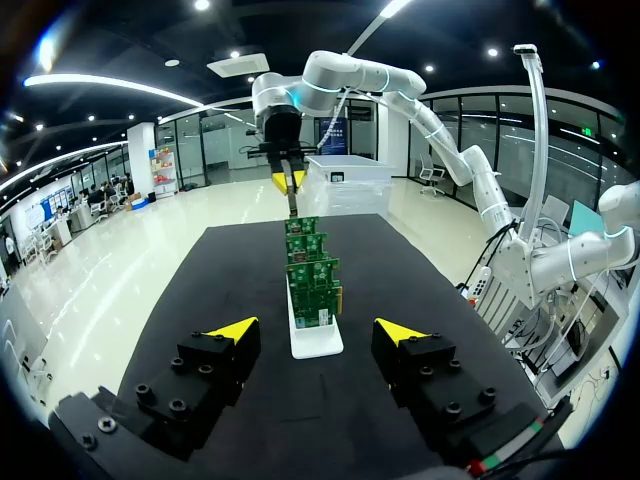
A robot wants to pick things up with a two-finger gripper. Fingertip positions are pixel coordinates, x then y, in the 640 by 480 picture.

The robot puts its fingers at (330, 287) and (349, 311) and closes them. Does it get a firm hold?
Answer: No

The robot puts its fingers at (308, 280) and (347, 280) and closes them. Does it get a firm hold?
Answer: No

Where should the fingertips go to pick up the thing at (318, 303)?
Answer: [[283, 285], [342, 279]]

